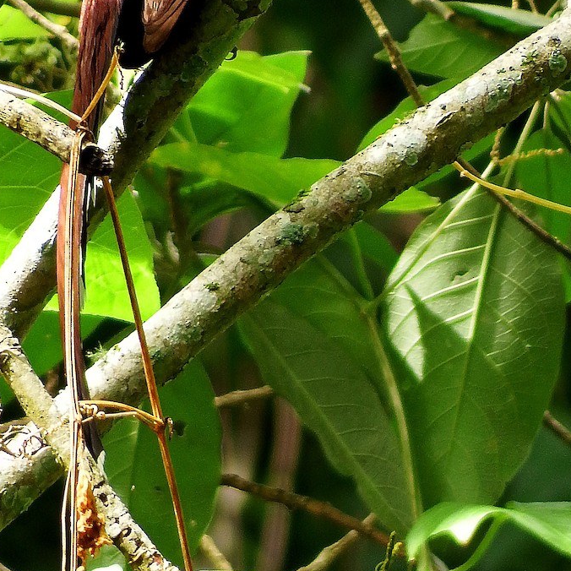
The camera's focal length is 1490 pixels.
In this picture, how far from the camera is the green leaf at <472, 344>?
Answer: It's about 74.6 cm away.
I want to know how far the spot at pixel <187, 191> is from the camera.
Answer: Somewhere near 80.5 cm.
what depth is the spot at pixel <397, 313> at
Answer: Close to 76.2 cm.
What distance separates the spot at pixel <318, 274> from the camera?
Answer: Approximately 77.3 cm.
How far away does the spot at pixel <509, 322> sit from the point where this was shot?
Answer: 75.1 cm from the camera.
